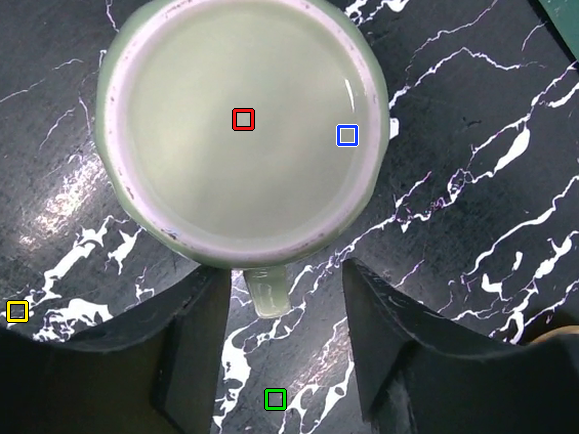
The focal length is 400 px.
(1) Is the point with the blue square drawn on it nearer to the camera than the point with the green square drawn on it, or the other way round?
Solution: the point with the blue square drawn on it
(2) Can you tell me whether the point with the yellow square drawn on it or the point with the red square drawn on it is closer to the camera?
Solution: the point with the red square drawn on it
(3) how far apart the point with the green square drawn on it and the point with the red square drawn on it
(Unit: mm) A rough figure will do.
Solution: approx. 183 mm
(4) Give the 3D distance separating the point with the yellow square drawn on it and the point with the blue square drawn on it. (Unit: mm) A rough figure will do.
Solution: approx. 190 mm
